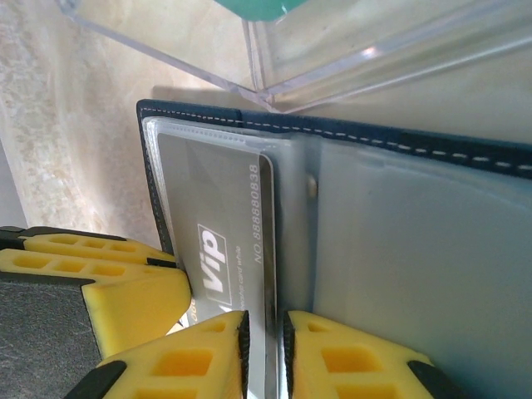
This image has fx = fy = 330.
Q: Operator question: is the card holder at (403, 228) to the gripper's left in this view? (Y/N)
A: N
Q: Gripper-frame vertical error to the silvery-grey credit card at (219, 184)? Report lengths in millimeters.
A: 36 millimeters up
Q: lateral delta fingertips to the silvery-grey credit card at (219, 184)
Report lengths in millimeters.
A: 14 millimeters left
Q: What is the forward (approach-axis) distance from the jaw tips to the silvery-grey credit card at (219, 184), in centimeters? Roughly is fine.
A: 2 centimeters
